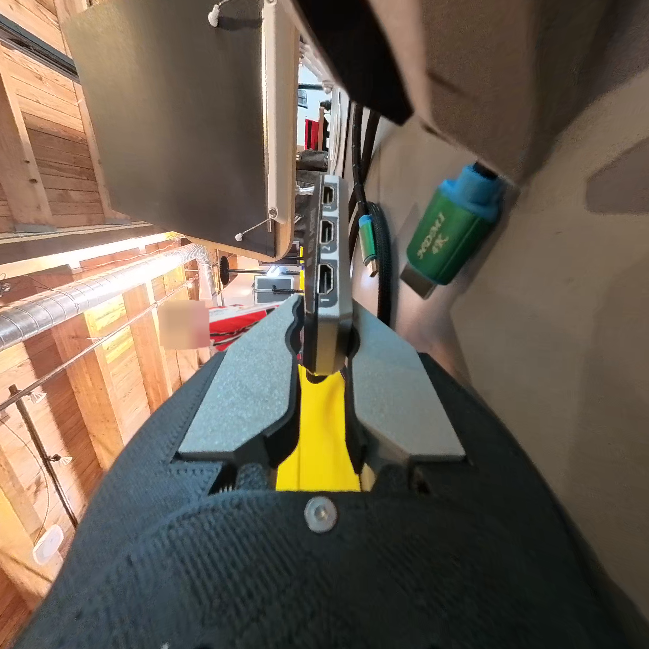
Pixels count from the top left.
Operator: closest to cam between point column 526, row 284 and point column 496, row 92?
Robot: Point column 496, row 92.
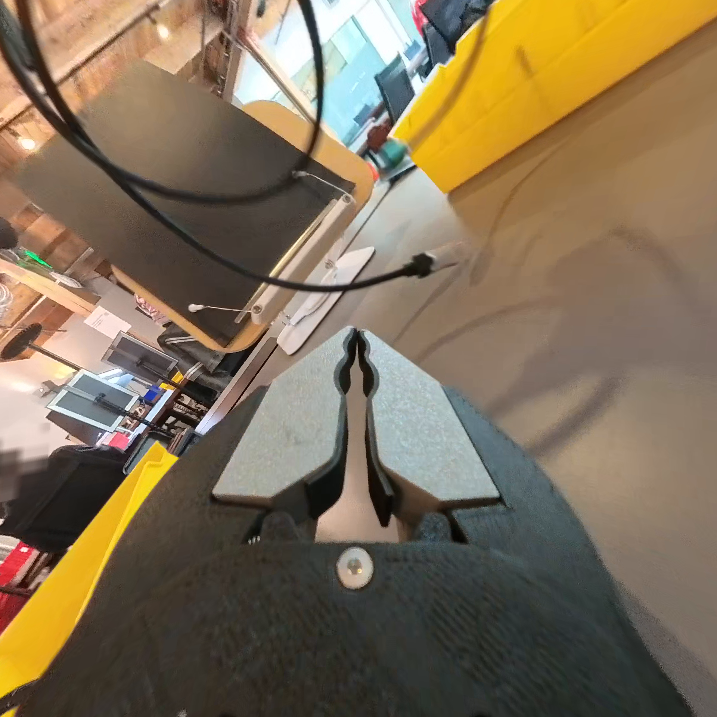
Operator: closest to cam between point column 466, row 375 and point column 520, row 714?
Robot: Point column 520, row 714.
